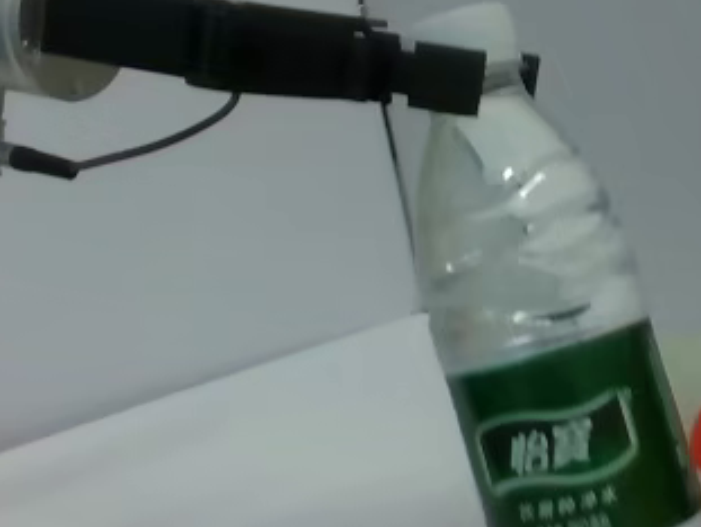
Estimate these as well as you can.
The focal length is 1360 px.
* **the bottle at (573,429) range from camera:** 0.36 m.
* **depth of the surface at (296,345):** 0.98 m.
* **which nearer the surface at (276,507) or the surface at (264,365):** The surface at (276,507).
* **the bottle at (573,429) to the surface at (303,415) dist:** 0.47 m.
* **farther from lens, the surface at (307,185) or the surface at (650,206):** The surface at (307,185).
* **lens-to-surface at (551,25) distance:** 0.78 m.
